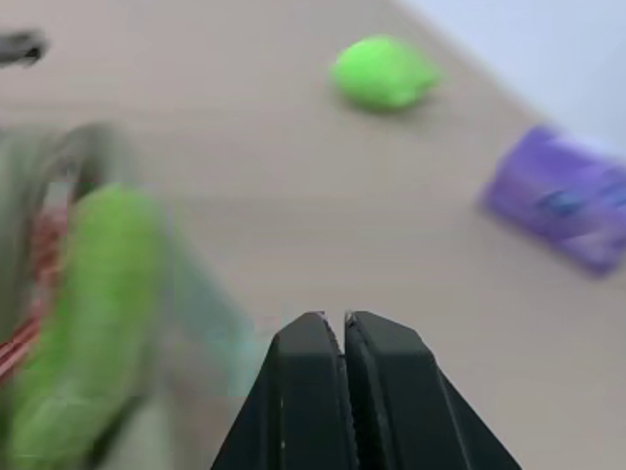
the point at <126, 337> depth estimate (meters):
0.162
the point at <357, 328> depth estimate (meters):
0.088
the point at <2, 168> depth estimate (meters):
0.187
